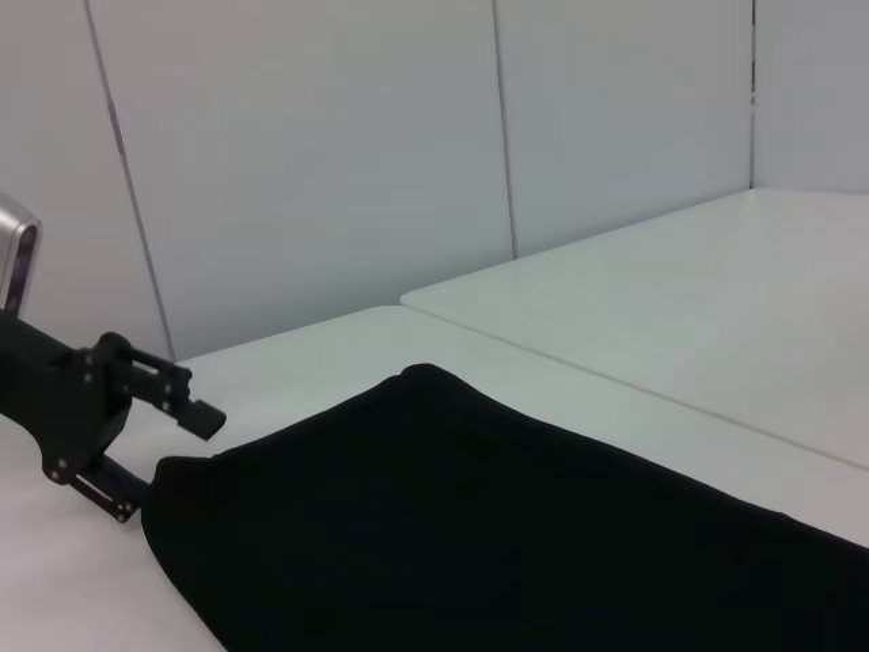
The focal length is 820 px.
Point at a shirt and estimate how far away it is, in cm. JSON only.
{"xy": [515, 530], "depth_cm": 42.1}
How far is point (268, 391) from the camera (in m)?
0.644
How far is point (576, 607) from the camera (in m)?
0.359
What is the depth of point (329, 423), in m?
0.566
